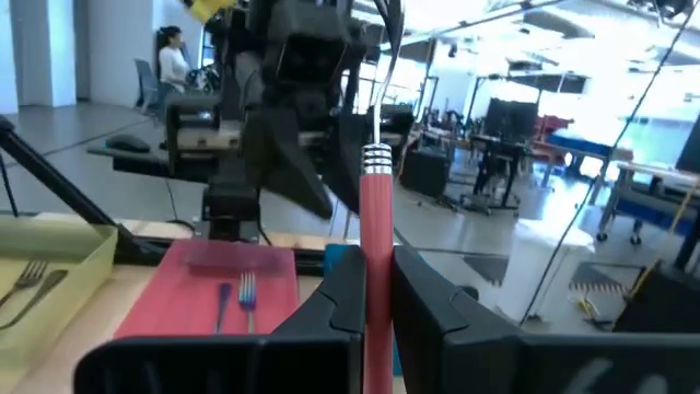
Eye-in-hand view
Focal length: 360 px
depth of pixel x=505, y=114
A) 4020 cm B) 1917 cm C) 436 cm D) 914 cm
Answer: C
How far does pixel x=259, y=62 sit from pixel x=505, y=114?
A) 652 cm B) 465 cm
Answer: B
What's the camera's distance to pixel x=74, y=96?
A) 103 cm B) 47 cm C) 225 cm D) 494 cm
Answer: D
Estimate how far from the lens pixel x=170, y=23 is.
A) 1882 cm B) 957 cm C) 486 cm
Answer: C
Which lies at the greater depth: pixel x=259, y=62 or pixel x=556, y=290?
A) pixel x=259, y=62 B) pixel x=556, y=290
Answer: B
Estimate the distance from the camera to pixel x=553, y=171.
A) 480 cm B) 233 cm
Answer: A
Work out how far pixel x=601, y=229 is from the camera's viewpoint.
A) 190 cm B) 285 cm C) 642 cm D) 428 cm
Answer: D
